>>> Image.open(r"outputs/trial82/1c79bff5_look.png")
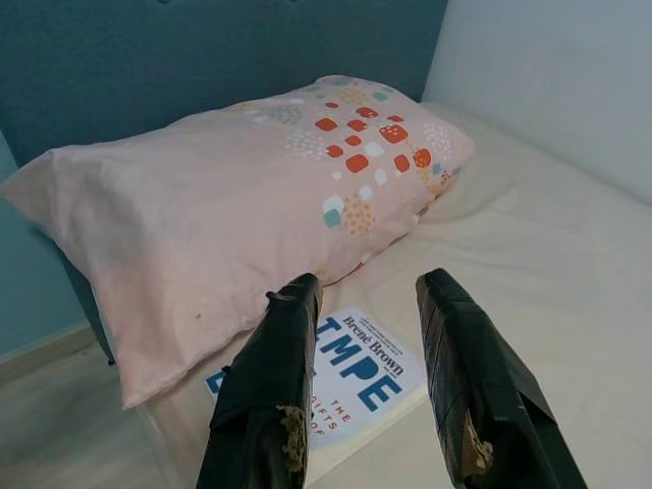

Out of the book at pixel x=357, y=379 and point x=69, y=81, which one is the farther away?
Point x=69, y=81 is further.
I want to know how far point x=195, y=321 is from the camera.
Approximately 15.5 in.
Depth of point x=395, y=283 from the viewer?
The camera is 22.0 in from point x=395, y=283.
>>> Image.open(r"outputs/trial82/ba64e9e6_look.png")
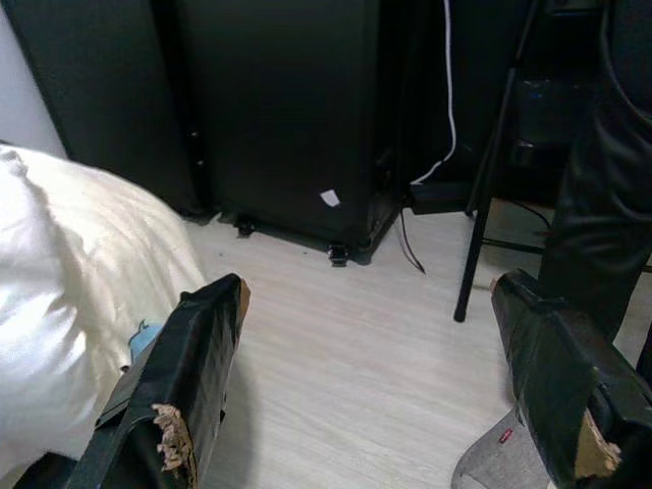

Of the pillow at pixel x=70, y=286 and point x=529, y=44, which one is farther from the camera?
Point x=529, y=44 is the farther one.
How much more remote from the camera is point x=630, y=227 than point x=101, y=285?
Point x=630, y=227 sits 5.3 in further back.
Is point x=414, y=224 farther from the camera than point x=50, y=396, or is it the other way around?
point x=414, y=224
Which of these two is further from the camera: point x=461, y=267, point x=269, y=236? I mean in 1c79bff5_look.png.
Point x=461, y=267 is further.
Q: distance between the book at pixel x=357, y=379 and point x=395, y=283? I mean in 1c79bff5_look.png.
Somewhere around 6.7 in.
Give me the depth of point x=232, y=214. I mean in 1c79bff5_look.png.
Roughly 17.6 in.
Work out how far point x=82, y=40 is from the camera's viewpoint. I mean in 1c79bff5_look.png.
19.9 in, roughly.
